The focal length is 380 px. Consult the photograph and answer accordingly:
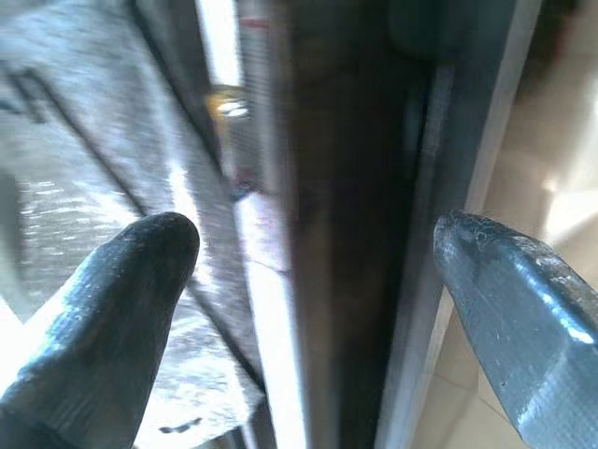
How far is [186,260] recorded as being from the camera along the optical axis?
96mm

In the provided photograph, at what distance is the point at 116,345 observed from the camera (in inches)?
2.38

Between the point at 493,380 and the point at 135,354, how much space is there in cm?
6.9

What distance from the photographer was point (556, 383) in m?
0.060

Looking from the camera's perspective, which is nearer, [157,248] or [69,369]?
[69,369]

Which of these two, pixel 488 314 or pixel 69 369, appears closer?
pixel 69 369

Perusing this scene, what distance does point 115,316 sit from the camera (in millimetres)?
60

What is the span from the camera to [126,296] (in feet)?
0.210

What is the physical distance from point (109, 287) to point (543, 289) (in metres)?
0.071

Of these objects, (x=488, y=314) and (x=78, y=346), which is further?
(x=488, y=314)

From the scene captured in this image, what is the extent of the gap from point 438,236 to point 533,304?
0.121ft

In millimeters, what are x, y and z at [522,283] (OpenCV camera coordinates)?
(38, 11, 64)

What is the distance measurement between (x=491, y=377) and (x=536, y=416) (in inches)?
0.47

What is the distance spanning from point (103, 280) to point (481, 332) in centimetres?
7.4

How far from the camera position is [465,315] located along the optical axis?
0.280 ft

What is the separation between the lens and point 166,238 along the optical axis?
84 mm

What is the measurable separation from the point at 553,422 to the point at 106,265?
7.9 centimetres

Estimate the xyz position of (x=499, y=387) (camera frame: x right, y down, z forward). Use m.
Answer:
(0.039, 0.032, 0.073)

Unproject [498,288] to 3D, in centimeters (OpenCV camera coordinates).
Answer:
(3.8, 1.3, 7.1)

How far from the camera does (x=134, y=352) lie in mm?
66

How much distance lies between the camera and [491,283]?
0.074 metres
